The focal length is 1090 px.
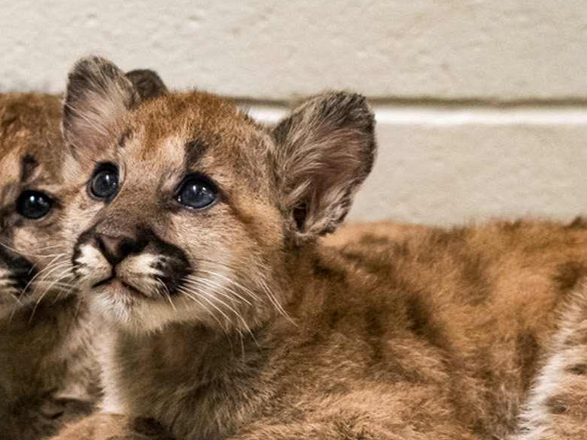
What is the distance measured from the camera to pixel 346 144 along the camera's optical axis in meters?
2.49

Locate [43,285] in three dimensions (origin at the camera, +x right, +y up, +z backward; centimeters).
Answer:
(-65, -17, -282)

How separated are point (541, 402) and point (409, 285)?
462 mm

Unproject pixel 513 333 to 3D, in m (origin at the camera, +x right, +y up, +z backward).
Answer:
(0.53, -0.27, -2.62)

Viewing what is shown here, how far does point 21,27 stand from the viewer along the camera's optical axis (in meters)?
4.04

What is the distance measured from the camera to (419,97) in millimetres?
4024

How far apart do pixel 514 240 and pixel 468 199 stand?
1222mm

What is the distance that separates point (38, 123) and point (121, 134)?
1.93ft

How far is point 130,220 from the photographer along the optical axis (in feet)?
7.35

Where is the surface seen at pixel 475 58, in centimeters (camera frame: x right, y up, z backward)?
(66, 59, -399)

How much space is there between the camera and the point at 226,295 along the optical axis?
7.68ft

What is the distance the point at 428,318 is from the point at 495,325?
0.16m

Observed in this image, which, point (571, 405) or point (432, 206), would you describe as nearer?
point (571, 405)

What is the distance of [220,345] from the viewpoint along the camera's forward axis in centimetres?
247

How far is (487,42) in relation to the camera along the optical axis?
3.98 metres

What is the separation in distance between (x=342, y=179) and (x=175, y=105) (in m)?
0.42

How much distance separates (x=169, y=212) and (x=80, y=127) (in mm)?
514

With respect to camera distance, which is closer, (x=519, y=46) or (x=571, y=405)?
(x=571, y=405)

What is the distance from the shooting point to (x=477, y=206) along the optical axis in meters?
4.07

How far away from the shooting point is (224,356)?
8.11 feet

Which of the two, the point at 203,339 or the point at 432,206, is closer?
the point at 203,339
